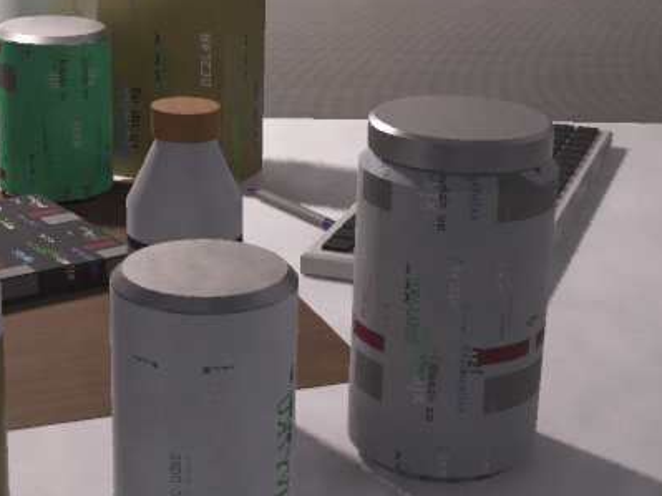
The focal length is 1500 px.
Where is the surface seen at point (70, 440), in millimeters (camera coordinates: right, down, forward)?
(-115, 85, 667)

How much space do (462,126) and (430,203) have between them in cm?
3.7

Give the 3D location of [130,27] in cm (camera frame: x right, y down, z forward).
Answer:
(-13.3, -14.6, 100.1)

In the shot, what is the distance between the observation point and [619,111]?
1.420 meters

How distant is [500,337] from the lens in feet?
2.019

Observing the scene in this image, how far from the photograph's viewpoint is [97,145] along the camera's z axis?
97.1 centimetres

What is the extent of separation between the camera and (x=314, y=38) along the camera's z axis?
137.0 centimetres

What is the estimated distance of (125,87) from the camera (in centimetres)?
101.6

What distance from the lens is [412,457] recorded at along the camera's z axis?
0.632 meters

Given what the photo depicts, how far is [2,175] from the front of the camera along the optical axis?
0.979 m

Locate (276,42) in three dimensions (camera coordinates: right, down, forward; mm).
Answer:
(-50, -187, 1368)

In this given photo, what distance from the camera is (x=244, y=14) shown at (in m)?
0.997

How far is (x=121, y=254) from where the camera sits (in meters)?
0.845
